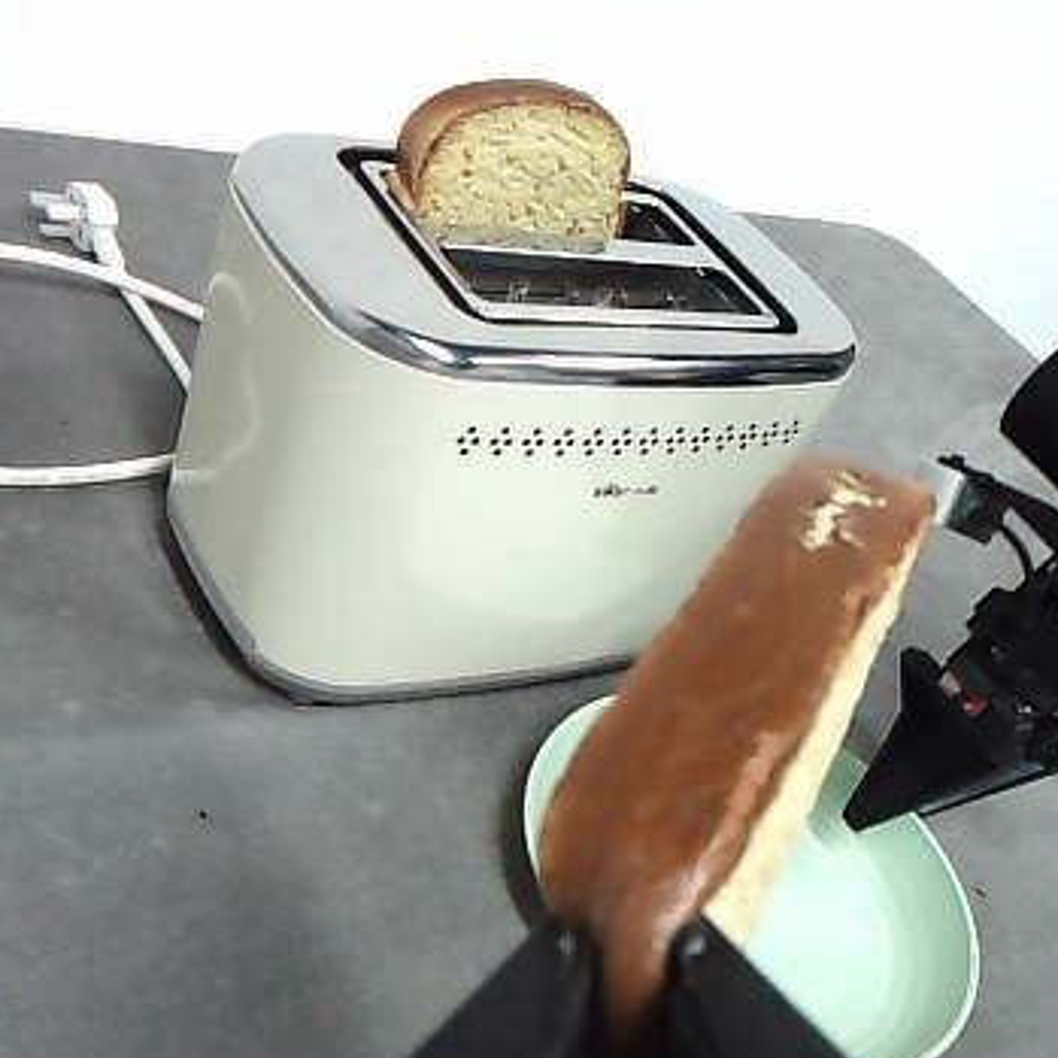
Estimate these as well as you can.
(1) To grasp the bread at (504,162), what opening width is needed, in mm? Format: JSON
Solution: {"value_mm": 59}
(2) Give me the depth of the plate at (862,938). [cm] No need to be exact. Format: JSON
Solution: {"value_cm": 57}
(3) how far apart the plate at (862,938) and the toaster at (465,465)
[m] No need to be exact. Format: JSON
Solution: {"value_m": 0.26}
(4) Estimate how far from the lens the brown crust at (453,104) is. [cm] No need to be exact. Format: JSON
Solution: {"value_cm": 51}
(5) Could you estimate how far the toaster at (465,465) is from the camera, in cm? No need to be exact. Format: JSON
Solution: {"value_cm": 48}
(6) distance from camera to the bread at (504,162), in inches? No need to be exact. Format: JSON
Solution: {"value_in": 21}
